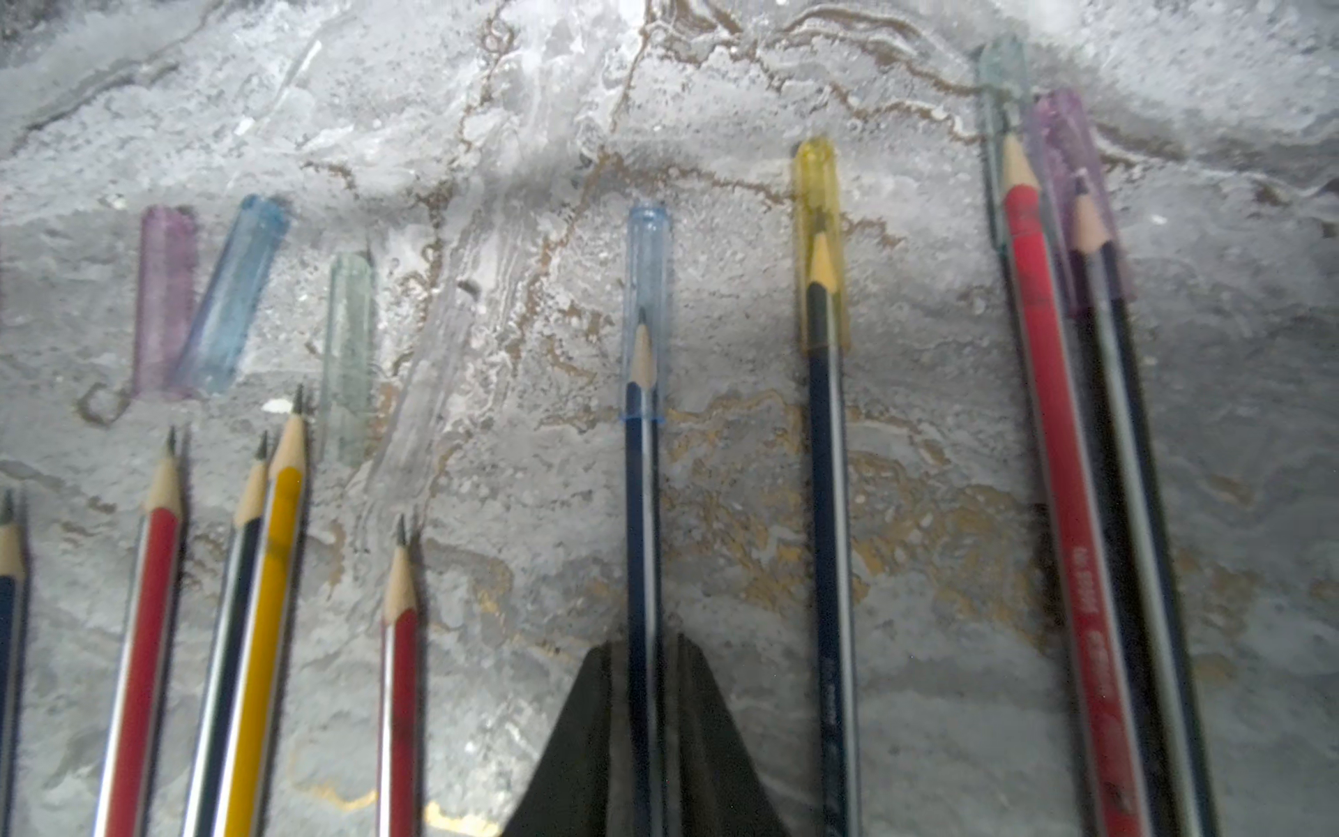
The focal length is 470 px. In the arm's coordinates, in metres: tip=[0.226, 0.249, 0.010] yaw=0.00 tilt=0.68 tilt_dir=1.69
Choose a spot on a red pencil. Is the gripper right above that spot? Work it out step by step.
Red pencil: pixel (1095, 643)
Where the gripper would land: (651, 675)
Gap right in the image ≈ 0.083 m
Gap up in the image ≈ 0.009 m
Image right, in the arm's axes = (cos(yaw), sin(yaw)) = (cos(0.00), sin(0.00)) = (1.000, 0.000)
Image up, in the arm's axes = (-sin(yaw), cos(yaw)) = (0.000, 1.000)
Move = gap right × image right + gap up × image up = 0.083 × (1.000, 0.000) + 0.009 × (0.000, 1.000) = (0.083, 0.009) m
Goal = tip + move = (0.226, 0.249) + (0.083, 0.009) = (0.309, 0.258) m
Distance to move = √(0.083² + 0.009²) = 0.083 m
Lined up (within 0.02 m)? 0.083 ≥ 0.02, so no
